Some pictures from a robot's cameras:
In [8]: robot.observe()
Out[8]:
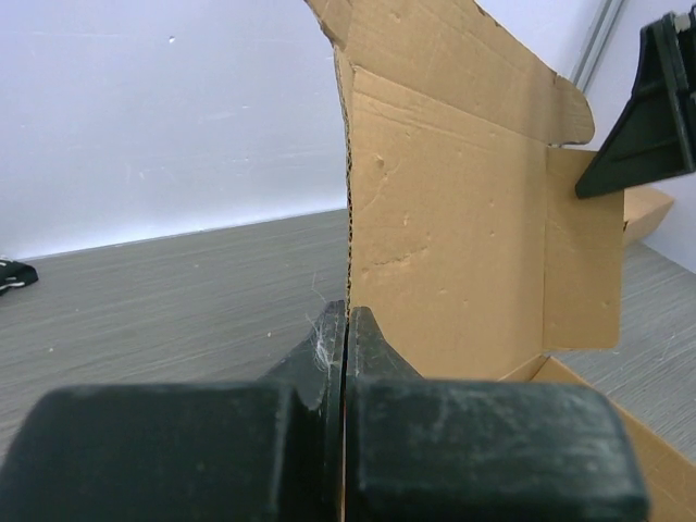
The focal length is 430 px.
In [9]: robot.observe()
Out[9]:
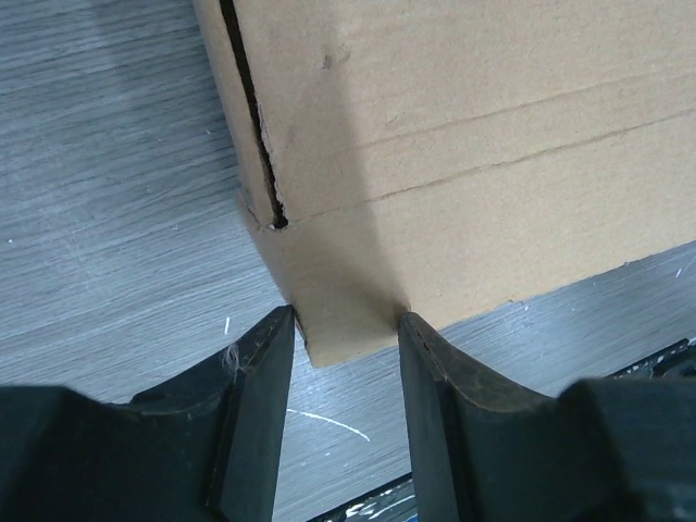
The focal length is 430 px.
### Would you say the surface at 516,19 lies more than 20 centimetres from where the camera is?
no

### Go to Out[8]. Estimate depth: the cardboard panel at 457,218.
about 23.7 centimetres

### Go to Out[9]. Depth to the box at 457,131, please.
about 12.6 centimetres

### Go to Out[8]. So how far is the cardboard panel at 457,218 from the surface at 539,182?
about 12.5 centimetres

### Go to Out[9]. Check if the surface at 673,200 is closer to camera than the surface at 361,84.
no

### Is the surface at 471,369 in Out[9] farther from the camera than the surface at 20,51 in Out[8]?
no

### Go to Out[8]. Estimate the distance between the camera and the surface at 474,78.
about 23.5 centimetres

